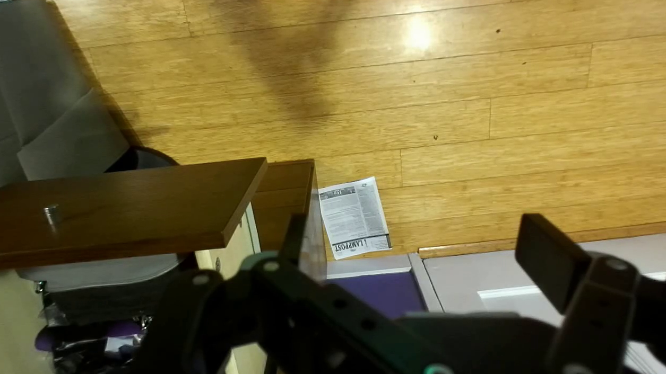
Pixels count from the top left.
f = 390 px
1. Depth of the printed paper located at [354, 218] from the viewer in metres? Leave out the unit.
1.40
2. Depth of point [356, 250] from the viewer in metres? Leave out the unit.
1.45
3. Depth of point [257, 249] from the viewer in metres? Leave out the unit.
0.50
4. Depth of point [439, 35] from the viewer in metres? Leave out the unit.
1.18
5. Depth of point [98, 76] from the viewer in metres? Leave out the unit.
1.23
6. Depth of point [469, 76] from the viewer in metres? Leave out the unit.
1.23
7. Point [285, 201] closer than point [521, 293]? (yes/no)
Yes.
